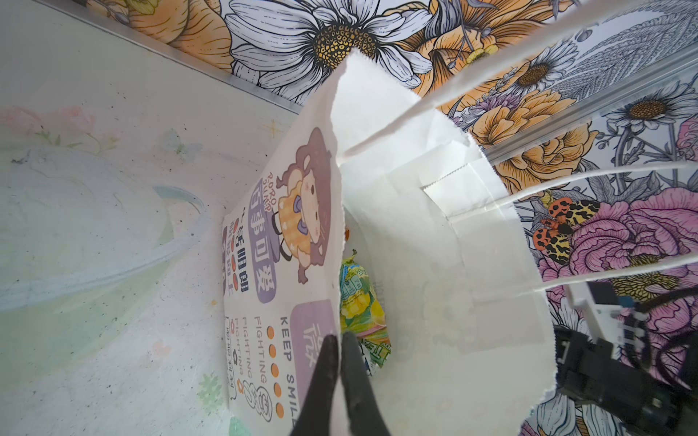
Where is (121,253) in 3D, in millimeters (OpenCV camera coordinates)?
(-222, 40, 247)

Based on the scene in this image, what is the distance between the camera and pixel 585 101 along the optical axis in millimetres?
577

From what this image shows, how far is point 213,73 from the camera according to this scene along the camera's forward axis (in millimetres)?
397

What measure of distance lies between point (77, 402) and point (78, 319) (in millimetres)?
62

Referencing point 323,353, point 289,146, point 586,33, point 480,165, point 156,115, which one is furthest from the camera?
point 586,33

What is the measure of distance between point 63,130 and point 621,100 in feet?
3.177

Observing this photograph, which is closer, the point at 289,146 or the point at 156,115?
the point at 289,146

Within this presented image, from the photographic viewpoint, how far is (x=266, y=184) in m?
0.181

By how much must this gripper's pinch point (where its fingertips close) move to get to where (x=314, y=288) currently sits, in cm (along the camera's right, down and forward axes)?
(-1.2, -1.5, 2.5)

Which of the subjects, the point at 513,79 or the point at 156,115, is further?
the point at 513,79

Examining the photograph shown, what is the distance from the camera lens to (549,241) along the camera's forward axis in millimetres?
623

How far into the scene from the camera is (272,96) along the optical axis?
0.461 metres

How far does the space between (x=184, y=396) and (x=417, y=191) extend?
0.299 metres

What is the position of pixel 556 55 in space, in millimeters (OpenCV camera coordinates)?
(407, -273, 462)

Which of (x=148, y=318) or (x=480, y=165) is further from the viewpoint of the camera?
(x=148, y=318)

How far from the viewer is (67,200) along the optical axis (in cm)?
23.5

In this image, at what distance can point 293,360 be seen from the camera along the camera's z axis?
137 mm

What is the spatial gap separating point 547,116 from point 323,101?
0.753m

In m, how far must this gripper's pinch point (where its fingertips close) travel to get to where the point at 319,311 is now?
0.024

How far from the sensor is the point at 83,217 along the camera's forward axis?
0.238 m

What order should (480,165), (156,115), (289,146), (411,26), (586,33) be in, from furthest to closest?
(586,33) → (411,26) → (156,115) → (480,165) → (289,146)

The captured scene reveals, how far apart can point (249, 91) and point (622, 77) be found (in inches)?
30.85

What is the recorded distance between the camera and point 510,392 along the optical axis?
17.0 cm

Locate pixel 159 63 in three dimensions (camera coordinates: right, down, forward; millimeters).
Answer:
(-248, -188, 334)

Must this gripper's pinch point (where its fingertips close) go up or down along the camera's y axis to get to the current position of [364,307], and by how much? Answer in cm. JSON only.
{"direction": "down", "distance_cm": 3.7}

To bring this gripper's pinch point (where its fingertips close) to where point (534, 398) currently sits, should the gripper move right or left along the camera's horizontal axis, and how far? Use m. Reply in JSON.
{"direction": "right", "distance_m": 0.128}

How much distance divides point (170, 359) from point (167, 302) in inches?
2.04
